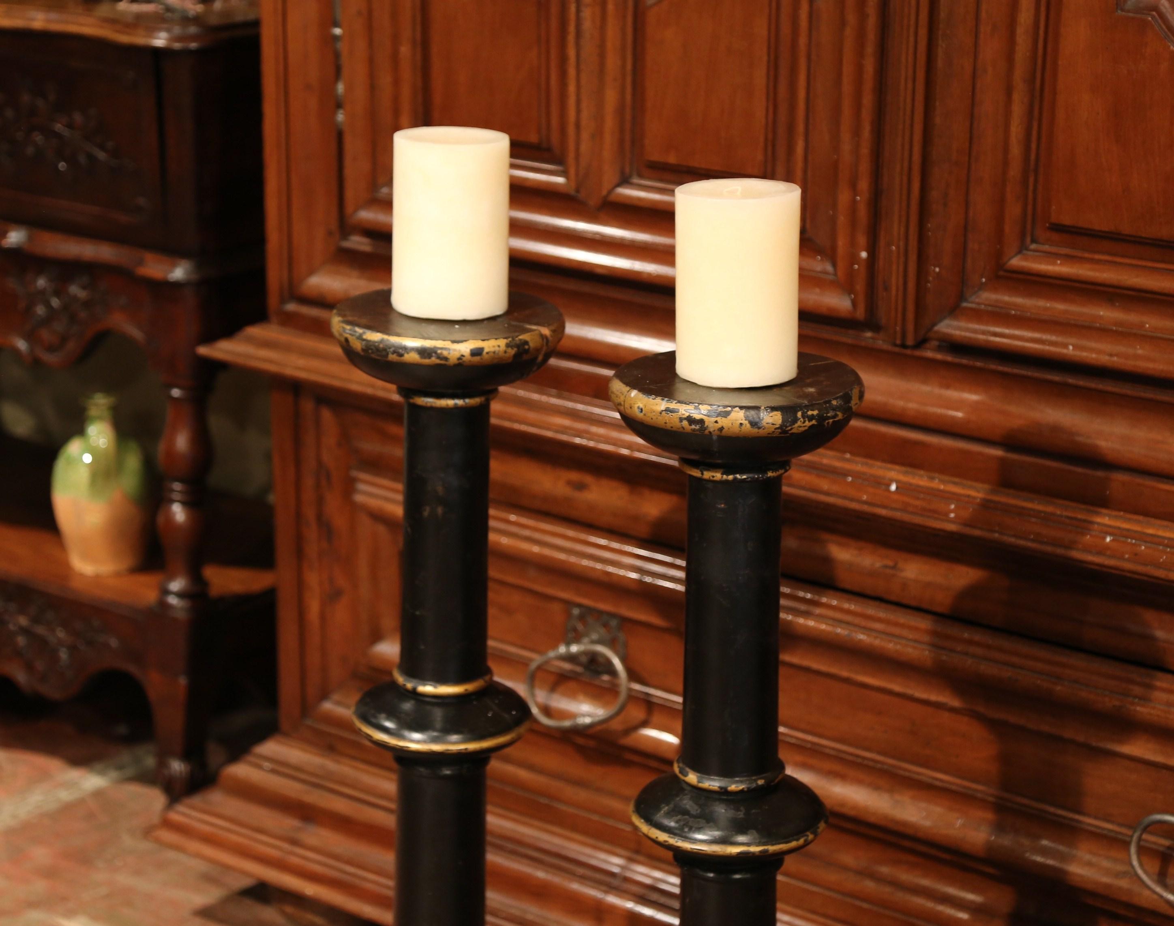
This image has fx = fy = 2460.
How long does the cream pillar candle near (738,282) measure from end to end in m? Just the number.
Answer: 0.12
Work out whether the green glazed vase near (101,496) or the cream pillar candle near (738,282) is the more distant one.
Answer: green glazed vase
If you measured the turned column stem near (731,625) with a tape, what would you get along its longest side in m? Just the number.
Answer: 0.18
